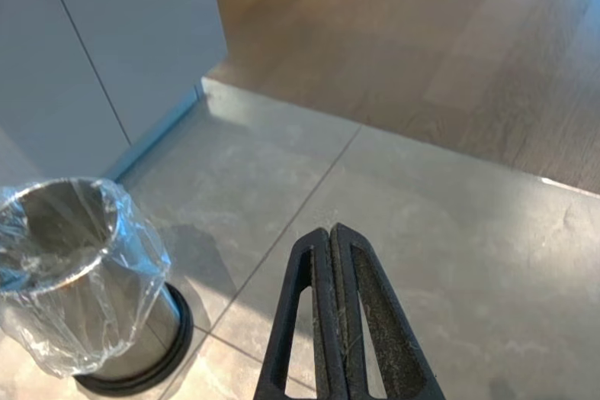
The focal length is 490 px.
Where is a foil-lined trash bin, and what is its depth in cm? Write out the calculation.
Position in the image: (91, 262)
Opposite edges: (21, 343), (142, 216)
Apparent span = √((142 - 21)² + (343 - 216)²) = 175 px
Physical span ≈ 21.9 cm
Depth = focal length × physical span / apparent span = 490 × 21.9 / 175 = 61.3 cm
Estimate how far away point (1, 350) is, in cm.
86.1
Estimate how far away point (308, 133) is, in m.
1.089
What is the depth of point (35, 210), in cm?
68.0
